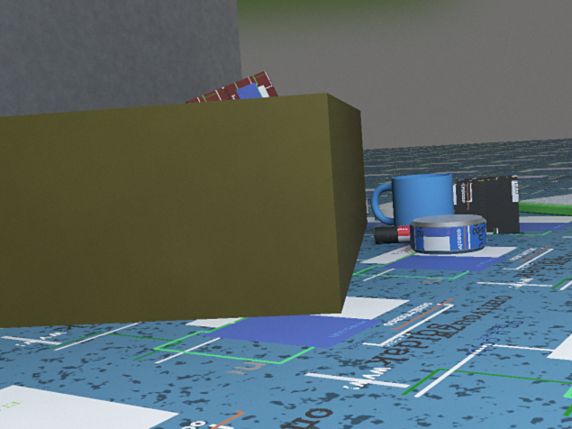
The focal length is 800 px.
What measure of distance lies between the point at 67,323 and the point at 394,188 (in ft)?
1.600

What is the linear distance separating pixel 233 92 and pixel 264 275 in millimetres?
369

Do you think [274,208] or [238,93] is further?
[238,93]

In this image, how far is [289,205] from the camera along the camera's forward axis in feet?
2.021

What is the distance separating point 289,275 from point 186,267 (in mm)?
82

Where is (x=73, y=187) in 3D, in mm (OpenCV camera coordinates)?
(-168, -21, 638)

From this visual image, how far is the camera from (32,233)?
64.7 cm

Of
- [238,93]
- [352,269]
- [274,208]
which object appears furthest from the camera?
[238,93]

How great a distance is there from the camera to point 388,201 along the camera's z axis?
1552 millimetres

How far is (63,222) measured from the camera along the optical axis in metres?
0.642

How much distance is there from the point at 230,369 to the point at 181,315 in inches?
6.14

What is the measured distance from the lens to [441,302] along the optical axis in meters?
0.632

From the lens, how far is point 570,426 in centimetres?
35.8

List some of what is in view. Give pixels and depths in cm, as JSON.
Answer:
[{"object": "box", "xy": [489, 202], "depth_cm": 99.0}, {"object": "mug", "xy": [415, 197], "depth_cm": 98.2}, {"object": "can", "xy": [448, 234], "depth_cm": 85.6}]

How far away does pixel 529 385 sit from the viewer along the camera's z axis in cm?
41.9

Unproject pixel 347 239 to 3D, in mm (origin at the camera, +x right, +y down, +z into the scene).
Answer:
(57, 23, 736)

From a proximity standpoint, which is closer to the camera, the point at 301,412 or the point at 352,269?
the point at 301,412

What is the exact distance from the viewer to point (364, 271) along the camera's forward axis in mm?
795
